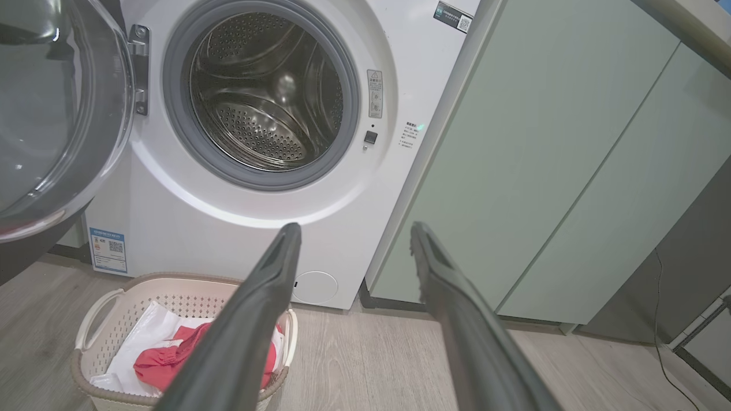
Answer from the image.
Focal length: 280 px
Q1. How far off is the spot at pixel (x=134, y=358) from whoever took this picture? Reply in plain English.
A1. From where the picture was taken, the spot at pixel (x=134, y=358) is about 45.5 centimeters away.

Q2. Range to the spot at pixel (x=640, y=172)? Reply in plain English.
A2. From the lens, the spot at pixel (x=640, y=172) is about 68.2 centimeters away.

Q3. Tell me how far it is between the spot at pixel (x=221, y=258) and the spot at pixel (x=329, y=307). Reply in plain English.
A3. The real-world distance between the spot at pixel (x=221, y=258) and the spot at pixel (x=329, y=307) is approximately 31.8 centimeters.

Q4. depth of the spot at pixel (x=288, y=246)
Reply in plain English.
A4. From the lens, the spot at pixel (x=288, y=246) is about 9.7 centimeters away.

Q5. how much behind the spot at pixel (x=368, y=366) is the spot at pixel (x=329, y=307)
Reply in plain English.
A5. Depth-wise, the spot at pixel (x=329, y=307) exceeds the spot at pixel (x=368, y=366) by 11.9 centimeters.

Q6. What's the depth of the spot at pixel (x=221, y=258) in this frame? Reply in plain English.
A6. In camera coordinates, the spot at pixel (x=221, y=258) has a depth of 62.6 centimeters.

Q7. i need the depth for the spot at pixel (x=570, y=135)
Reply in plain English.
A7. The spot at pixel (x=570, y=135) lies at roughly 60.0 centimeters from the camera.

